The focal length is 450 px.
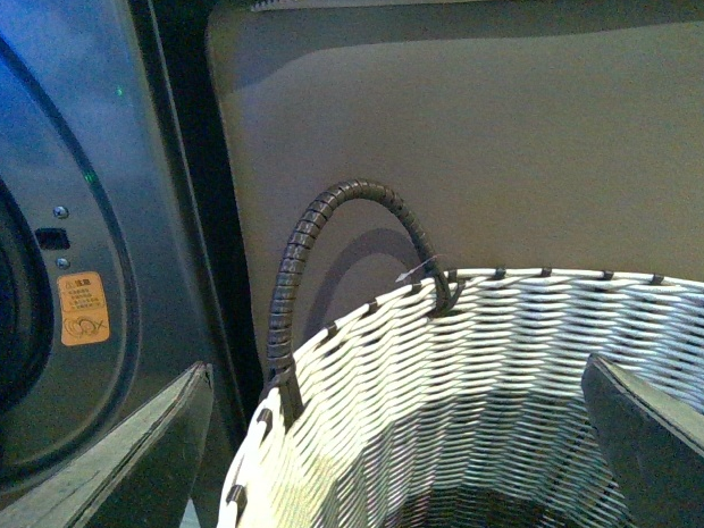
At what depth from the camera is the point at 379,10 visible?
24.8 cm

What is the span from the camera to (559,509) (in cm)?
41.1

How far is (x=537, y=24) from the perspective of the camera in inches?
9.94

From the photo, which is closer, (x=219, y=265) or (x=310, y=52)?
(x=310, y=52)

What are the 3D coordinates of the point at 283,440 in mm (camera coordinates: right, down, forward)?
(-33, 85, 216)

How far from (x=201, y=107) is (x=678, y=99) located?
0.947ft

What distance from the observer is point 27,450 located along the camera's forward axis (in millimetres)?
385

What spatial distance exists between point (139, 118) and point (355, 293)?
18.2 centimetres

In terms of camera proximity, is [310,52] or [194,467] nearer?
[194,467]

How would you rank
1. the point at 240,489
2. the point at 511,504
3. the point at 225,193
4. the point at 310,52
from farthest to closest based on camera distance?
the point at 511,504, the point at 225,193, the point at 310,52, the point at 240,489

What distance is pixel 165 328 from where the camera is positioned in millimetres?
322

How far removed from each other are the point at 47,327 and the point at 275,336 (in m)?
0.222

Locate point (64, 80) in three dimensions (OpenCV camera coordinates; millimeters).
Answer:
(-154, -99, 239)

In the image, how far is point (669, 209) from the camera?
0.996 ft

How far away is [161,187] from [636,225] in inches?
12.33

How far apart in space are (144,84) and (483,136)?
0.650ft

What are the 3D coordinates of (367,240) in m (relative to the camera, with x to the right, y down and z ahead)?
(0.011, -0.017, 0.318)

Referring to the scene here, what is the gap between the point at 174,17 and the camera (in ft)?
0.826

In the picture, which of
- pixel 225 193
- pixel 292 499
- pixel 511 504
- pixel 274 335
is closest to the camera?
pixel 274 335

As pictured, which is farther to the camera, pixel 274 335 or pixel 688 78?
pixel 688 78

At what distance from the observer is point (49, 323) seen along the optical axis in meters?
0.327

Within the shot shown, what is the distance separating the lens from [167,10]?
24.8 cm

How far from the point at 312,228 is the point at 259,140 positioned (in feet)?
0.317
